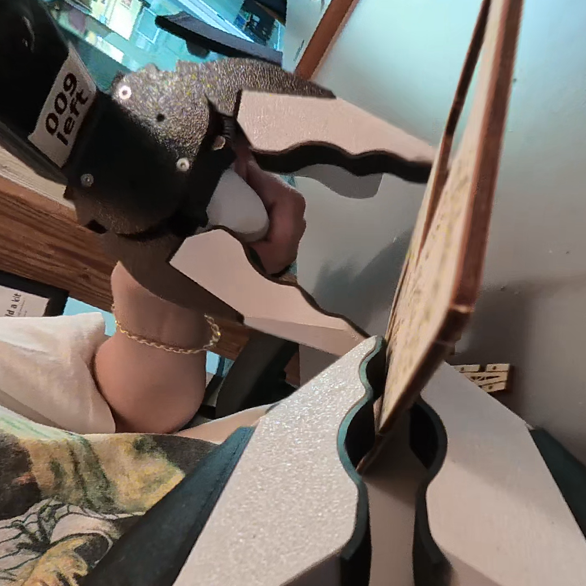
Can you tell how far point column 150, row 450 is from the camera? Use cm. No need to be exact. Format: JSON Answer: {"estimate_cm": 31}
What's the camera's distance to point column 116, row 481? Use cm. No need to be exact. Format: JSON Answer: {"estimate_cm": 28}
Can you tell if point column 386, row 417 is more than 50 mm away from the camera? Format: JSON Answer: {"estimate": true}
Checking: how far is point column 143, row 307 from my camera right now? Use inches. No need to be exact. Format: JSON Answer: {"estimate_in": 12}
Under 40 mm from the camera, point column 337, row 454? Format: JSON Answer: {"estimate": false}
